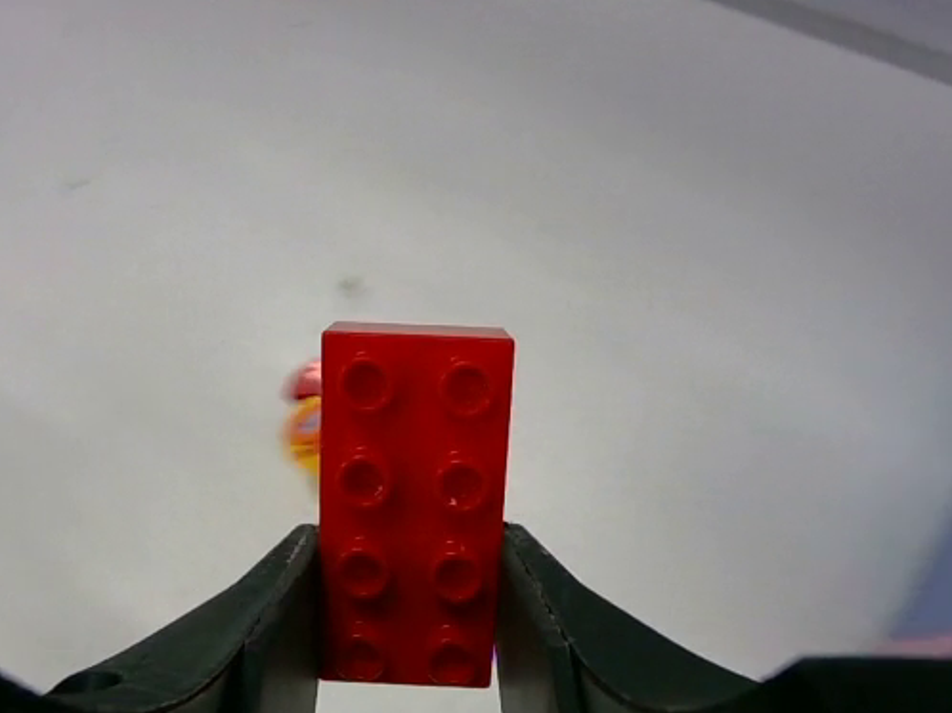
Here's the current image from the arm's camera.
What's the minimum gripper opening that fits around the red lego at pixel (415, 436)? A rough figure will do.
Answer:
1 in
